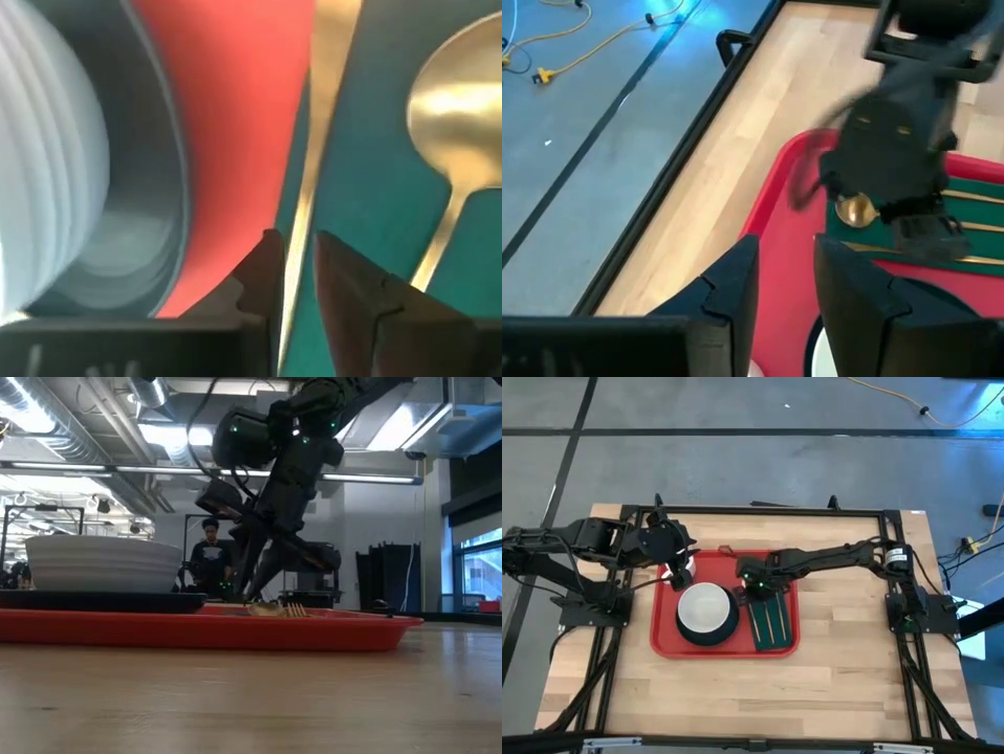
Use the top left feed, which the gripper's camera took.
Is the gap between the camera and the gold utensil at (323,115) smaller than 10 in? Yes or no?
Yes
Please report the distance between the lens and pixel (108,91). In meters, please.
0.161 m
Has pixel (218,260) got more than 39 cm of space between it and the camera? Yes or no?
No
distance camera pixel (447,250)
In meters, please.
0.120 m
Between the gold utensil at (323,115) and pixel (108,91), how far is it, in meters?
0.102 m
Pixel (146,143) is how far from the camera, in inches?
6.4 in
